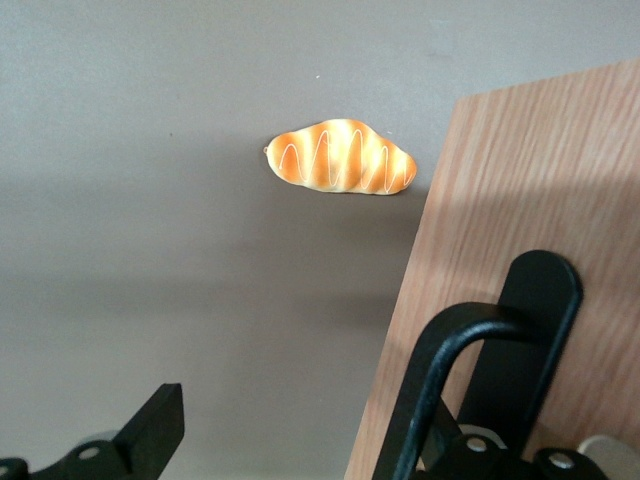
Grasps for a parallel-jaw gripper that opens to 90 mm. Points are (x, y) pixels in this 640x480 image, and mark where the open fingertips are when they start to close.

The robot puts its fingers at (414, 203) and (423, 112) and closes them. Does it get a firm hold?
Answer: No

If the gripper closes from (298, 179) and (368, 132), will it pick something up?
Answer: No

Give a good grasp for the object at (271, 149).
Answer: [[338, 203], [346, 107]]

